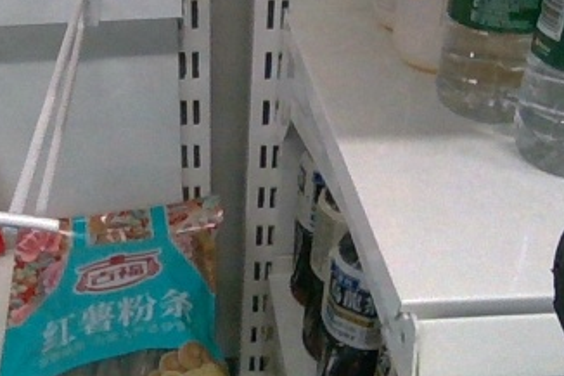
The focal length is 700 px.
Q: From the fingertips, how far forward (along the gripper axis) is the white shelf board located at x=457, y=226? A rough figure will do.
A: 20 centimeters
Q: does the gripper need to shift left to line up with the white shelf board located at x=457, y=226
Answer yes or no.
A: no
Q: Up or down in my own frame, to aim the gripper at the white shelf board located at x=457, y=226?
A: down
